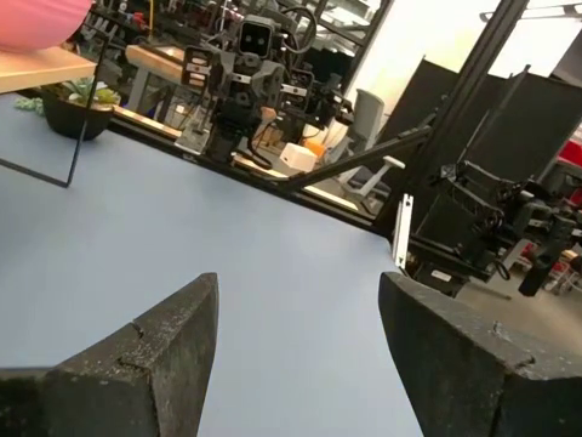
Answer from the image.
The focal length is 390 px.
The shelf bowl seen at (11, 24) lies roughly 34.6 cm from the fingertips.
